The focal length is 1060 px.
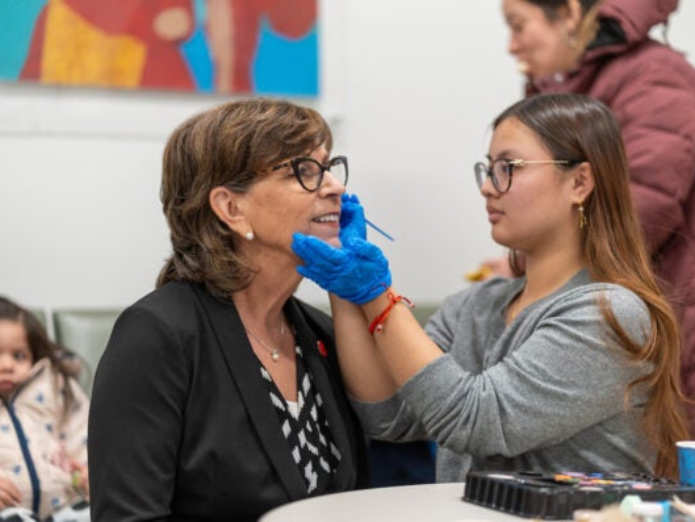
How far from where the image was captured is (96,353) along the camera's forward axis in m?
2.91

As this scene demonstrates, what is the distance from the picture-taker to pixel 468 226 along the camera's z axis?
3532 mm

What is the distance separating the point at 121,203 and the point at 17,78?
1.51 ft

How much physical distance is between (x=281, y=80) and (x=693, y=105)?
1358 millimetres

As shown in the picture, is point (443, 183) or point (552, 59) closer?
point (552, 59)

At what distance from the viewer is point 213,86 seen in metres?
3.26

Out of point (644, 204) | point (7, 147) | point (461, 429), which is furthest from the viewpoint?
point (7, 147)

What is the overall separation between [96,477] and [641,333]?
36.7 inches

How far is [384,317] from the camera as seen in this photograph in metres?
1.87

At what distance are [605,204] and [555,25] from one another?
2.88 feet

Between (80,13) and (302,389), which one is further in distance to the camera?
(80,13)

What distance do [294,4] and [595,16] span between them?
3.61 ft

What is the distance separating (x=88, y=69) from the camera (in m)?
3.14

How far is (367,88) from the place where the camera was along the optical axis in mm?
3429

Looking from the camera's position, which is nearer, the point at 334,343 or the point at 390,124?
the point at 334,343

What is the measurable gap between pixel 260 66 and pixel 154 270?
712mm

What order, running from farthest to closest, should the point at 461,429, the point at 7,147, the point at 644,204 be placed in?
the point at 7,147, the point at 644,204, the point at 461,429

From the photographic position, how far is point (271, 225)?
1.86m

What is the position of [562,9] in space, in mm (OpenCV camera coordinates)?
(546, -636, 2688)

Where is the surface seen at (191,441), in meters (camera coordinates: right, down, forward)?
(-0.25, 0.28, 1.68)

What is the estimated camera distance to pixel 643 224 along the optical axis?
2350 mm

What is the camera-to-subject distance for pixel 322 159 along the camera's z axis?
1.89 meters

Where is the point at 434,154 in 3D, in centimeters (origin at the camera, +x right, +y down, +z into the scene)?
(29, -35, 350)
